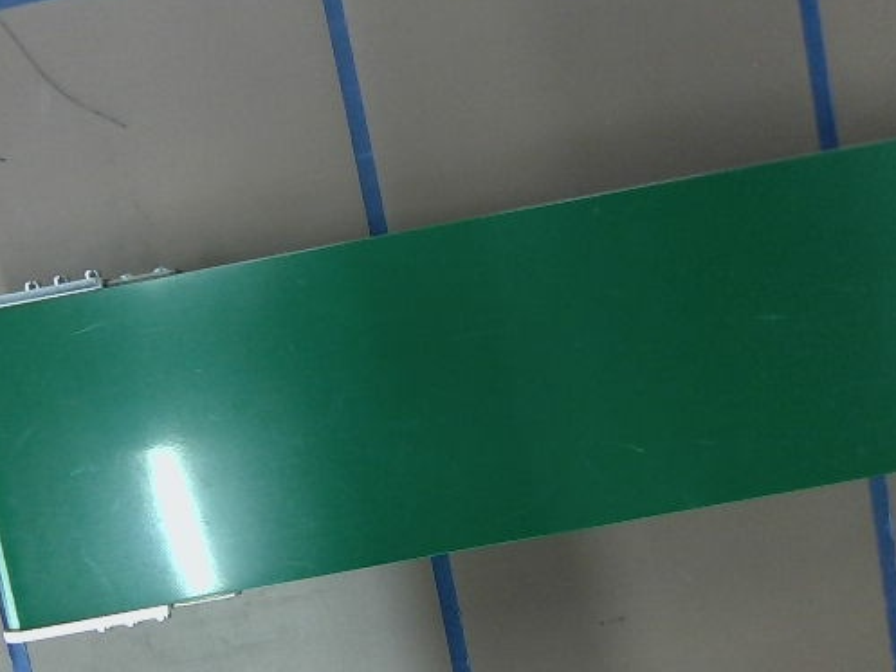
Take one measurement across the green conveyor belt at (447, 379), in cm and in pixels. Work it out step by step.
Physical size ≈ 14.8 cm
Edge pixels: (421, 229), (477, 545)
Size in the image = √((477 - 421)² + (545 - 229)²) = 321 px
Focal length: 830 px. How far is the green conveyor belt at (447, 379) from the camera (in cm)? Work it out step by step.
Depth = focal length × physical size / size in the image = 830 × 14.8 / 321 = 38.3 cm
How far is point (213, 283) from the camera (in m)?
0.382
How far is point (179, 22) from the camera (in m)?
0.439
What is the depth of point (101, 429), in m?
0.388
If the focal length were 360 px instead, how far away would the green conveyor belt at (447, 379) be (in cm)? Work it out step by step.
Depth = focal length × physical size / size in the image = 360 × 14.8 / 321 = 16.6 cm
